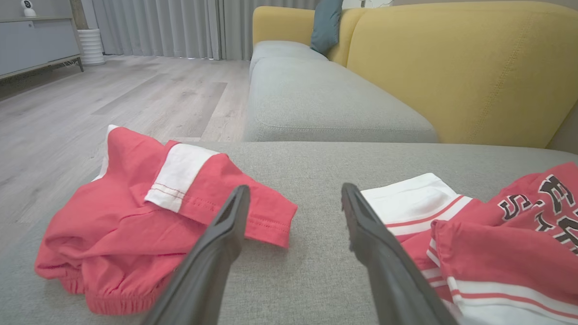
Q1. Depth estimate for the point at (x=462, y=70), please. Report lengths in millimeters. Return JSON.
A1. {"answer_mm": 646}

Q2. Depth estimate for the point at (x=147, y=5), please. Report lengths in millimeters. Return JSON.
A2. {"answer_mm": 3046}

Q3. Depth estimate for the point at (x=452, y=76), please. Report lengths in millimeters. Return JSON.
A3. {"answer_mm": 680}

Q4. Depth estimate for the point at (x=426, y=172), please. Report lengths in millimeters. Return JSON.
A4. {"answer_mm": 356}

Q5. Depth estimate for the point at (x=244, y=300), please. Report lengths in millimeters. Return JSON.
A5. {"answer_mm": 185}

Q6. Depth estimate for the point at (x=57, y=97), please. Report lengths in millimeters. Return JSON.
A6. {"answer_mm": 1664}

